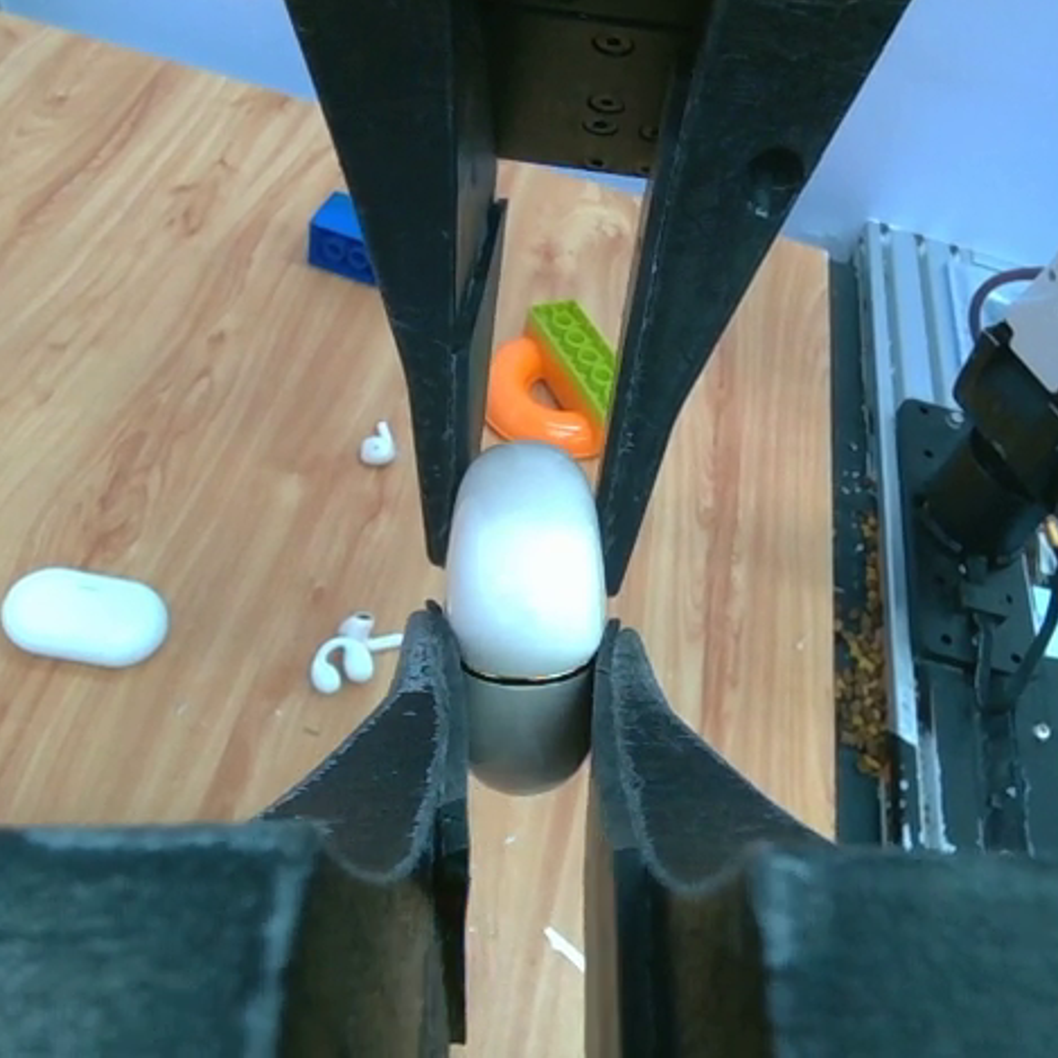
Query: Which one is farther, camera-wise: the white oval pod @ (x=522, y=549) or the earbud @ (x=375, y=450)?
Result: The earbud.
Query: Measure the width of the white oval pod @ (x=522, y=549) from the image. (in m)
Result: 0.021m.
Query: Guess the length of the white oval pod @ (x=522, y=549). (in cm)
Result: 5.0cm.
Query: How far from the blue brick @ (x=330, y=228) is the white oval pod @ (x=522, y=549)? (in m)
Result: 0.509m.
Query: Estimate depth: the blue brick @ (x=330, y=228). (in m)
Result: 0.586m.
